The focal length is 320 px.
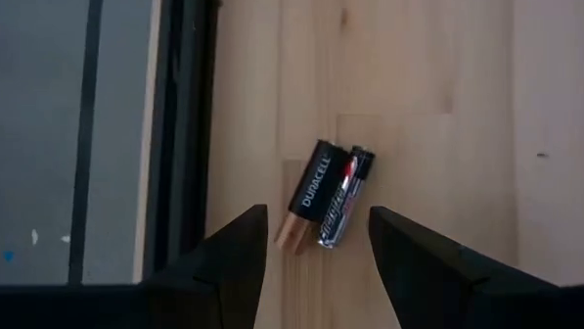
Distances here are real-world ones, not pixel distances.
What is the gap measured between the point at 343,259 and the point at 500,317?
8.6 centimetres

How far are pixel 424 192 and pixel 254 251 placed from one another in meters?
0.08

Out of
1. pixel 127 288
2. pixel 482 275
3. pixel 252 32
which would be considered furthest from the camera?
pixel 252 32

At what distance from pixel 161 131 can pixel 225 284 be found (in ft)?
0.35

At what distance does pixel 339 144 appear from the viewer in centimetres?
13.8

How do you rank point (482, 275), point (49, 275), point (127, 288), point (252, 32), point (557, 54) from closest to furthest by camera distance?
point (127, 288) → point (482, 275) → point (557, 54) → point (252, 32) → point (49, 275)

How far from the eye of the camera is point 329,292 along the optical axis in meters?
0.14

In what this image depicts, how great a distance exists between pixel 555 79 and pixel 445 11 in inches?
1.90

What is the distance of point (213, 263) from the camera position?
0.213 feet

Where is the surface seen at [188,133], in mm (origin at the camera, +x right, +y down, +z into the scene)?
(-48, -14, 145)

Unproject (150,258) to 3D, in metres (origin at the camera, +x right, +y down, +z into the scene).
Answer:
(-0.064, 0.043, 0.142)

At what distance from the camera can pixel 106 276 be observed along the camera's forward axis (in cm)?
16.8

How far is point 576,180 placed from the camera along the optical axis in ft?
0.37

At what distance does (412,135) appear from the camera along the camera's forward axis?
0.426 ft

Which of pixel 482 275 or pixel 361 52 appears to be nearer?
pixel 482 275

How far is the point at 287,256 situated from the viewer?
0.14m

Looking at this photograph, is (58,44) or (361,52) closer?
(361,52)

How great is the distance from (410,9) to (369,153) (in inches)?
2.54

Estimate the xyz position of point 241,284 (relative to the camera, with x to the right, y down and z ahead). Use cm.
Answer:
(-1.1, 2.7, 7.0)

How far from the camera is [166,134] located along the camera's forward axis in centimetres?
14.6

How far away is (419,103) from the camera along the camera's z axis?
0.426 feet

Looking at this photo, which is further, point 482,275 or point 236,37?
point 236,37

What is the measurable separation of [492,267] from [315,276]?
3.30 inches
